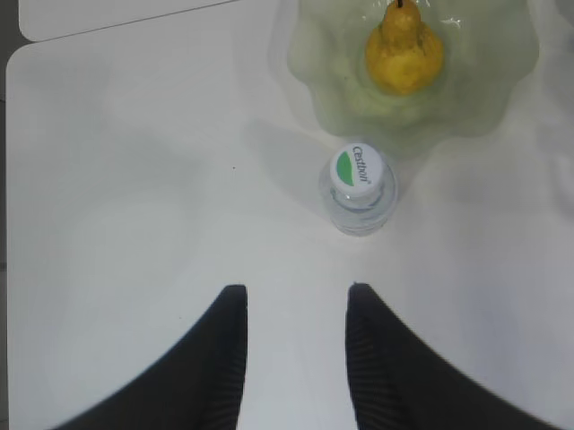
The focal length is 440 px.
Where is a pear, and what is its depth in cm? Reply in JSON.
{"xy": [405, 51], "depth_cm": 38.7}
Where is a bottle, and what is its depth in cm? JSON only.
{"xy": [357, 181], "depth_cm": 26.1}
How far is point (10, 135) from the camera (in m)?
0.510
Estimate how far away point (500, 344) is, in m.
0.395
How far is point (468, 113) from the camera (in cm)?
43.1
